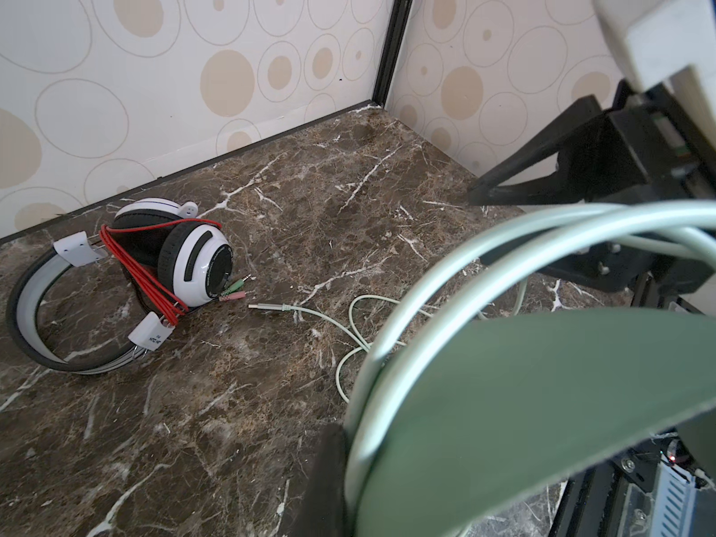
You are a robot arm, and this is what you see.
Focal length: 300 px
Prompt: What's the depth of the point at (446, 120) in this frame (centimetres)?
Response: 75.8

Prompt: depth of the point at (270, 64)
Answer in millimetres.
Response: 564

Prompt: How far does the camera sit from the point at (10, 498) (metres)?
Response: 0.267

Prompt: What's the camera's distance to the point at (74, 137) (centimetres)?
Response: 41.4

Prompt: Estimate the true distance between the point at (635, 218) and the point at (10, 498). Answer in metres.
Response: 0.475

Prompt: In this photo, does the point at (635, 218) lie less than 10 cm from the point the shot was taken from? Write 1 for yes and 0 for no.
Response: 1

